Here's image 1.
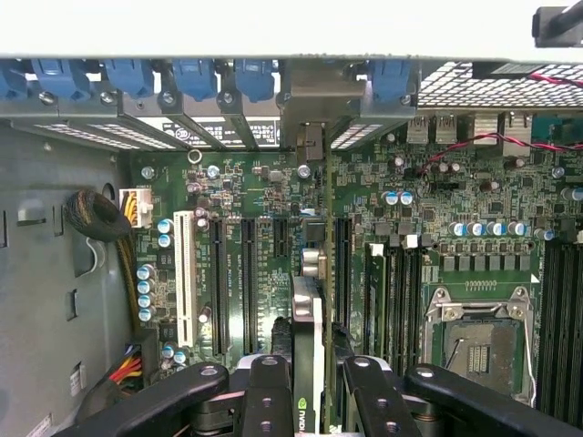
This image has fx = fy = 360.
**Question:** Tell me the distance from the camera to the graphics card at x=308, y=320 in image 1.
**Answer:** About 13.8 cm from the camera.

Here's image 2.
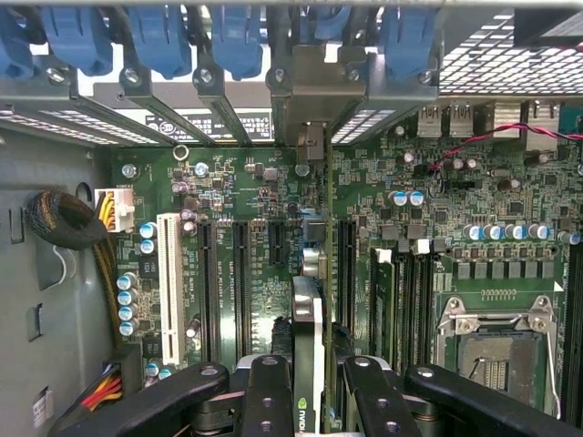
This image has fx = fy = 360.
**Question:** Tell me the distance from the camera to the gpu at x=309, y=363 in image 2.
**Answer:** About 12.7 cm.

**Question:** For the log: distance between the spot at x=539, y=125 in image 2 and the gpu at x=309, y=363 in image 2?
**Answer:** It comes to 16.8 cm.

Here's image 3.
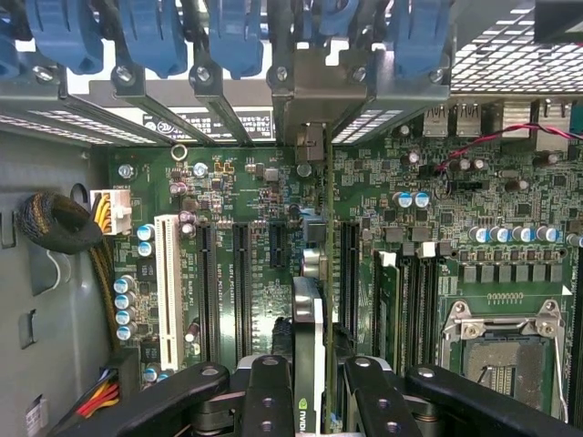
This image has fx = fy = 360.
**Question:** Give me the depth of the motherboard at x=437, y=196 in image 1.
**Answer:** About 23.6 cm.

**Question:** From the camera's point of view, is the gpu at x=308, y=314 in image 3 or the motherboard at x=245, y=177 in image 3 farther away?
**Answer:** The motherboard is further.

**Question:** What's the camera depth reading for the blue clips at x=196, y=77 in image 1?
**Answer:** 10.9 cm or so.

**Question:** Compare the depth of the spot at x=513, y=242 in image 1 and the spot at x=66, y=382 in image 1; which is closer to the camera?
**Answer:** The spot at x=66, y=382 in image 1.

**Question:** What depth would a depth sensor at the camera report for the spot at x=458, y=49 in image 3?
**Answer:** 11.4 cm.

